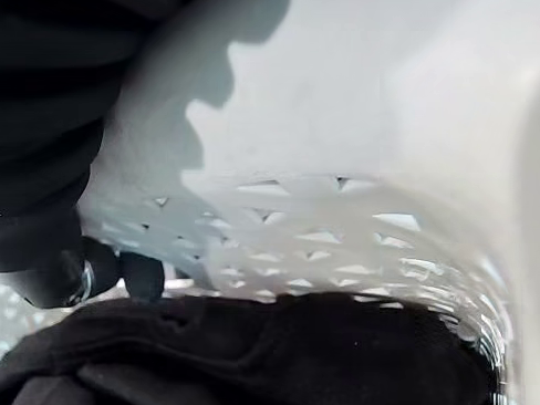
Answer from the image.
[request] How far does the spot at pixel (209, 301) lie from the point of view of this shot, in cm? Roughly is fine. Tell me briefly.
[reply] Roughly 12 centimeters.
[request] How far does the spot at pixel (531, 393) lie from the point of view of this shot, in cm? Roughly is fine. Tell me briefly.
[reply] Roughly 8 centimeters.
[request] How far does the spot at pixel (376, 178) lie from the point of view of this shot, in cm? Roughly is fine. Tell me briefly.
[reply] Roughly 7 centimeters.
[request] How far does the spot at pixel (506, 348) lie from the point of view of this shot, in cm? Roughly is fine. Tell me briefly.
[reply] Roughly 9 centimeters.
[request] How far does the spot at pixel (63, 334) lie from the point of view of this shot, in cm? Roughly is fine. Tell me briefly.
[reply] Roughly 12 centimeters.
